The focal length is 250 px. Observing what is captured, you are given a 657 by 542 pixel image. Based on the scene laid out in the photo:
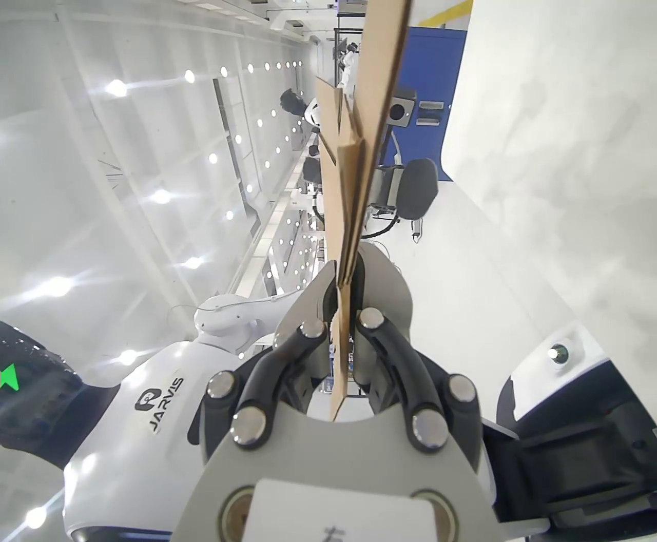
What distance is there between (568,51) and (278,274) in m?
6.897

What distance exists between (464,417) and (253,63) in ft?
26.058

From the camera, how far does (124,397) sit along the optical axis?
1.066ft

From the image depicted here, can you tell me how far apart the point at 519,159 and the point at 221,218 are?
18.964ft

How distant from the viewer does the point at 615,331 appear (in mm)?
205

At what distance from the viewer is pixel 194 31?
14.106 feet

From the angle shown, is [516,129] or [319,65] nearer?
[516,129]

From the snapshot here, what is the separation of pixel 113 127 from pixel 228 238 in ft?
9.185

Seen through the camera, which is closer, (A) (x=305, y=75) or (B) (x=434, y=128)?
(B) (x=434, y=128)

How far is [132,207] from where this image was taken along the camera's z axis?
3.611 meters

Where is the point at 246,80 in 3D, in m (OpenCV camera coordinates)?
(-2.203, -4.339, 5.691)

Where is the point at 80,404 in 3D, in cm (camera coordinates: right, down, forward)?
(-40.8, 22.6, 34.7)

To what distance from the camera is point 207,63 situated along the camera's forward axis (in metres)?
4.650

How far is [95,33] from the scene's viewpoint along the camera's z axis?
2.869 m

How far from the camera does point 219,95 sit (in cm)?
506.1

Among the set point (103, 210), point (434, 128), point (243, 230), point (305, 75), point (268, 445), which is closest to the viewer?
point (268, 445)

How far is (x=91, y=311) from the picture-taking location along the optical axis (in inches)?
124.41
